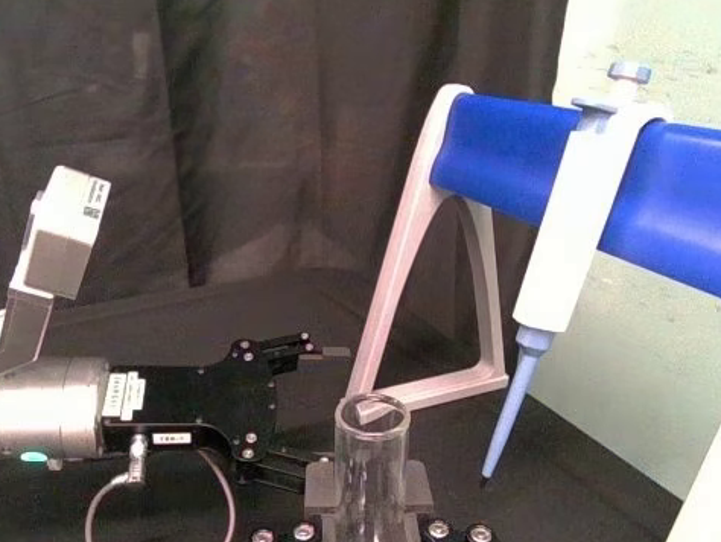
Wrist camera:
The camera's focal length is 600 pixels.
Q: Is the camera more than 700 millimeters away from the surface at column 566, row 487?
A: nope
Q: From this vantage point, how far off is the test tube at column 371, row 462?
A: The camera is separated from the test tube at column 371, row 462 by 136 millimeters.
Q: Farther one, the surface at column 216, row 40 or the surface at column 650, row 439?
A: Between the surface at column 216, row 40 and the surface at column 650, row 439, the object deeper in the scene is the surface at column 650, row 439.
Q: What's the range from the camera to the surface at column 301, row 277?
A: From where the picture was taken, the surface at column 301, row 277 is about 826 millimeters away.
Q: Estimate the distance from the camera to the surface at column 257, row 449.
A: Measured from the camera, the surface at column 257, row 449 is 320 millimeters away.
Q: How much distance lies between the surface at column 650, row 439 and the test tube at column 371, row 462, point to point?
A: The vector from the surface at column 650, row 439 to the test tube at column 371, row 462 has a length of 803 millimeters.
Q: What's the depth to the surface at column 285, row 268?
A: In this image, the depth of the surface at column 285, row 268 is roughly 852 millimeters.
